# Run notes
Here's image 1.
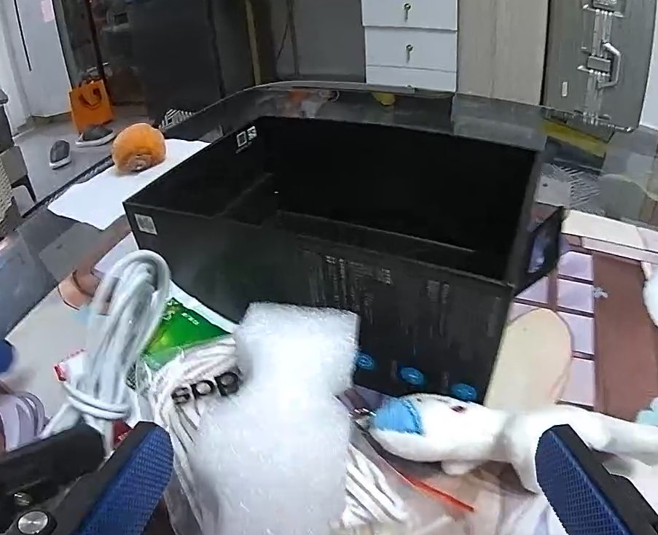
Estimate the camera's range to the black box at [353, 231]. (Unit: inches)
11.4 inches.
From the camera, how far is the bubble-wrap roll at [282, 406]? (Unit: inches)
4.4 inches.
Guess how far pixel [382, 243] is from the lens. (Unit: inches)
10.9 inches.
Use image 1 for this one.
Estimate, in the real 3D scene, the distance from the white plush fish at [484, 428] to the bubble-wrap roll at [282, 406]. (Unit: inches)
2.9 inches.
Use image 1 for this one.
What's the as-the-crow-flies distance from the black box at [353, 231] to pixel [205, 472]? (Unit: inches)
8.3 inches.
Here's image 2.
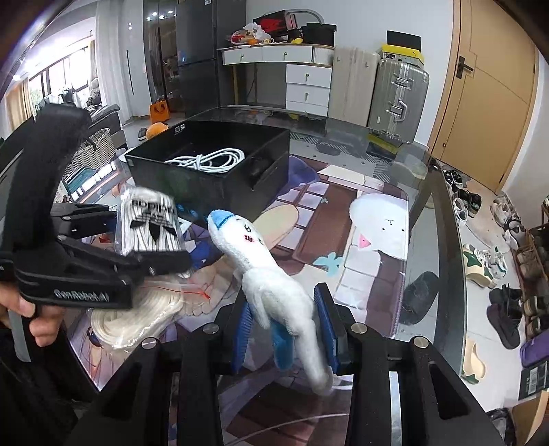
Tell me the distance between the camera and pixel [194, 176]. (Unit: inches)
6.1 inches.
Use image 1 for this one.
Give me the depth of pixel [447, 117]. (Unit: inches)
18.9 inches.
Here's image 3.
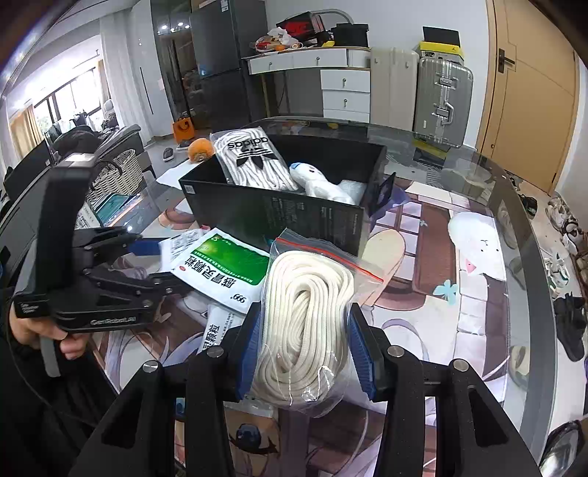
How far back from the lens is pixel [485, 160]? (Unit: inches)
14.6 inches.
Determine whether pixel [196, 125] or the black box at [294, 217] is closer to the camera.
The black box at [294, 217].
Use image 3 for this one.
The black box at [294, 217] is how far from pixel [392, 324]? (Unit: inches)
4.3 inches.
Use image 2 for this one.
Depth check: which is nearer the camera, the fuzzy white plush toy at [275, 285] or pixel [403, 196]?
The fuzzy white plush toy at [275, 285].
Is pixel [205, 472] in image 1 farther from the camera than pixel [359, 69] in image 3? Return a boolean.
False
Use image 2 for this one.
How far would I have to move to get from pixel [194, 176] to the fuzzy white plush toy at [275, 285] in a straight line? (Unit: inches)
4.5 inches.
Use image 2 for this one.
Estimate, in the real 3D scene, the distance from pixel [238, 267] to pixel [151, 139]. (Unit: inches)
9.5 inches.
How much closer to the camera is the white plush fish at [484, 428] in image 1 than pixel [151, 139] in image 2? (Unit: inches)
3.2 inches.
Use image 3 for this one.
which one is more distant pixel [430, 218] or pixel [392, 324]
Pixel [430, 218].
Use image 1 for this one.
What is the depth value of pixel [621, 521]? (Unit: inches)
2.3 inches.
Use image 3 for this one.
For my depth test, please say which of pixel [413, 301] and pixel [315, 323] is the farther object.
Pixel [413, 301].
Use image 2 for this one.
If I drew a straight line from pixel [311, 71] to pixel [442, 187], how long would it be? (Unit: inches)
53.6 inches.
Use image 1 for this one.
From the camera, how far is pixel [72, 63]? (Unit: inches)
91.6 inches.
